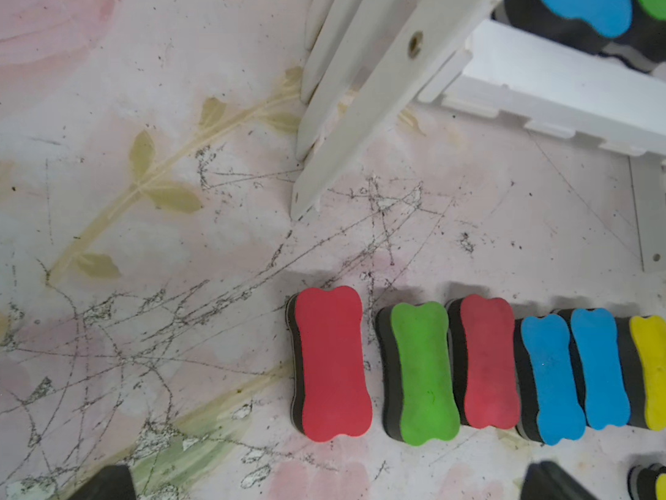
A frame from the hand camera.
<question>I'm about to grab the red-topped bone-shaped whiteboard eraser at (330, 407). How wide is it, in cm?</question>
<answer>Around 3.6 centimeters</answer>
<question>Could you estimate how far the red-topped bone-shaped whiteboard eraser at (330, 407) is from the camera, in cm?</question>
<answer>Around 20.6 centimeters</answer>
